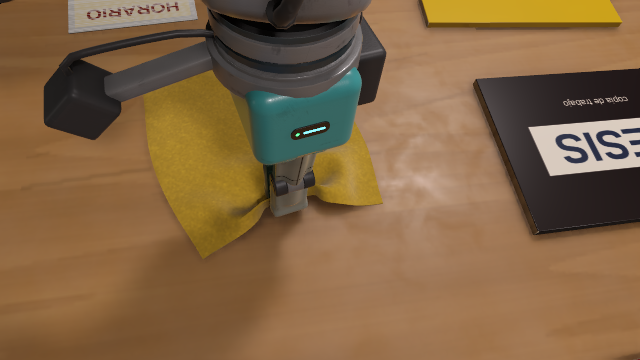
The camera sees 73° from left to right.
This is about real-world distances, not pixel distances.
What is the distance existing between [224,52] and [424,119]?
0.234 meters

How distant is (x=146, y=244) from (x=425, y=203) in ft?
0.677

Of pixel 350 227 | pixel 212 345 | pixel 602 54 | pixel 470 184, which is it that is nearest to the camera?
pixel 212 345

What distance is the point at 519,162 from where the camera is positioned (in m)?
0.353

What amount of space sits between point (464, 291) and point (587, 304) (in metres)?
0.090

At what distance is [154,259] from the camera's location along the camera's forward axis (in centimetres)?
29.6

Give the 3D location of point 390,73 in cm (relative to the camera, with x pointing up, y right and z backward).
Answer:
(9.7, 6.4, -39.5)

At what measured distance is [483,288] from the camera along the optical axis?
0.309 m

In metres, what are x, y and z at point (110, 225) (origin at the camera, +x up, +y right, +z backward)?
(-0.032, -0.147, -0.304)

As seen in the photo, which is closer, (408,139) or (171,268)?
(171,268)

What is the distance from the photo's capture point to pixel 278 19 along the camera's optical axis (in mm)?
141

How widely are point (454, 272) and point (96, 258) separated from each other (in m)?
0.248

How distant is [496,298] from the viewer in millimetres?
306

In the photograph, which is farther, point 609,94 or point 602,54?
point 602,54

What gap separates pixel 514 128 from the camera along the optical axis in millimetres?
369

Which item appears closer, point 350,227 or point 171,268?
point 171,268

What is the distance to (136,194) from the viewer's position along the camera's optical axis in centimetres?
31.7

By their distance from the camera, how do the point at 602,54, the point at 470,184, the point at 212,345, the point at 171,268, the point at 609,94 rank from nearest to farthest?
1. the point at 212,345
2. the point at 171,268
3. the point at 470,184
4. the point at 609,94
5. the point at 602,54

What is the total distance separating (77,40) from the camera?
1.241ft

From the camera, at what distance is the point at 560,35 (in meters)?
0.441

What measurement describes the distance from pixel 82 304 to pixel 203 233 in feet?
0.283

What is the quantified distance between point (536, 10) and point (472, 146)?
190 millimetres

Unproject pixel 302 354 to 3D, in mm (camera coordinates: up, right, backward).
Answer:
(-111, -11, -277)
